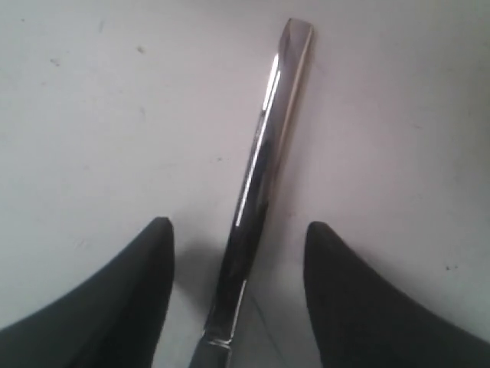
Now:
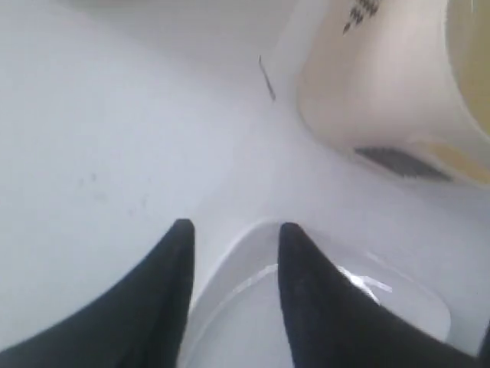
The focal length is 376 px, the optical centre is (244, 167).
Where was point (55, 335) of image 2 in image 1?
on the gripper
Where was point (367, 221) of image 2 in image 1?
out of view
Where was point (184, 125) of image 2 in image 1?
out of view
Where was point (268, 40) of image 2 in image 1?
out of view
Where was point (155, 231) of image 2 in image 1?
out of view
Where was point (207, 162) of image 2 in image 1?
out of view
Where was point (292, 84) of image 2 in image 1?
out of view
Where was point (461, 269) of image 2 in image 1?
out of view
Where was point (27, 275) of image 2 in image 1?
out of view
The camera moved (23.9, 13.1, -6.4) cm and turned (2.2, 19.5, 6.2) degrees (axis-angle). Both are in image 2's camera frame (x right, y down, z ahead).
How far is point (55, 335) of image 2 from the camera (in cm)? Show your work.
Match in image 1: it moves with the camera, so can't triangulate
Depth by eye ≈ 6.6 cm
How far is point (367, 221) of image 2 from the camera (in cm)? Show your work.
Match in image 1: out of view, so can't triangulate
Depth by eye ≈ 33.3 cm
